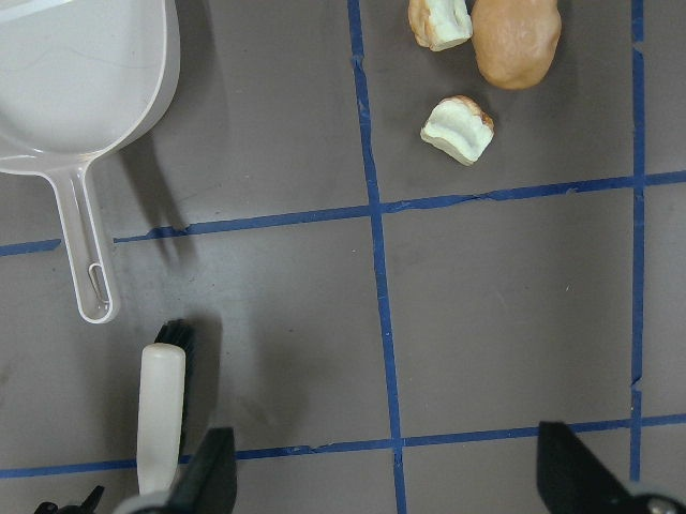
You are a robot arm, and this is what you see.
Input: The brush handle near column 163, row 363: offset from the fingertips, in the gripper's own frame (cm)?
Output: left 17.1 centimeters / down 6.6 centimeters / forward 26.9 centimeters
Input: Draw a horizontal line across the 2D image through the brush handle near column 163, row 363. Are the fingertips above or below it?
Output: below
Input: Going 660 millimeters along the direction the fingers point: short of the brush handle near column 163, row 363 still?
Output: no
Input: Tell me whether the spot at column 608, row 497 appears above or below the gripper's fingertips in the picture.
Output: below
